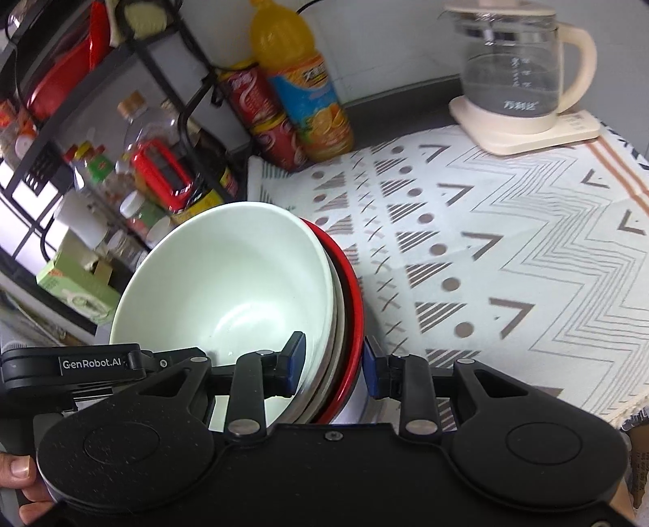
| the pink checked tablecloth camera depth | Not in this picture. |
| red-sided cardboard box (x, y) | Not in view. |
| camera-to-spot at [575, 267] distance | 218 mm. |
| range the spot at [267, 492] to the patterned cloth at [506, 251] | 287 mm. |
| can see the orange juice bottle | True. |
